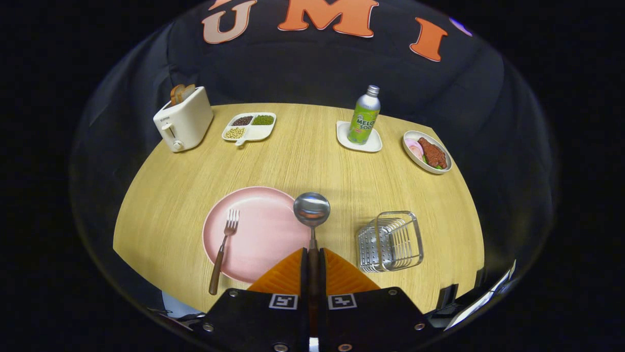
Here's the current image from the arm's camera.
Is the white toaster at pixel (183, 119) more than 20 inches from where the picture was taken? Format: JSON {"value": false}
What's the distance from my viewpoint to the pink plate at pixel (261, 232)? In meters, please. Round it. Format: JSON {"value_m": 0.28}
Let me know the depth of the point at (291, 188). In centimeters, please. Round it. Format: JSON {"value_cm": 35}
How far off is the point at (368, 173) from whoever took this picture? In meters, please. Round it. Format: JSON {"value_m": 0.39}
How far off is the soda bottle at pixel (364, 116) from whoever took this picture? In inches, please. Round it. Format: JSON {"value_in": 15}
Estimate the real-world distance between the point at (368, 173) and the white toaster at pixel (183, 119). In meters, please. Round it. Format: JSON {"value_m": 0.51}
